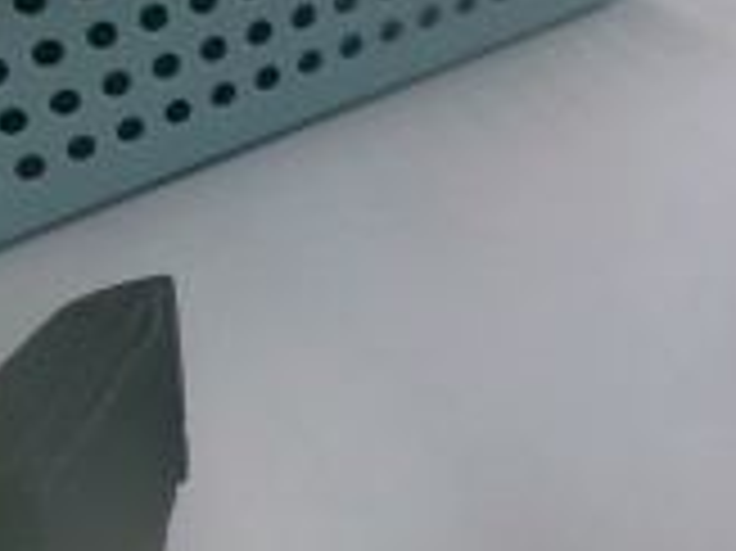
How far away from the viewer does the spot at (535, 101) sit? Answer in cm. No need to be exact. around 32 cm
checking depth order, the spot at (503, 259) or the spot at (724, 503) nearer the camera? the spot at (724, 503)
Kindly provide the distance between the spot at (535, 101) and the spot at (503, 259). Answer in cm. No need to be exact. around 8 cm
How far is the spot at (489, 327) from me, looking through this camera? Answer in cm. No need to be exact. around 25 cm
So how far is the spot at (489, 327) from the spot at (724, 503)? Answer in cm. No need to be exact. around 7 cm
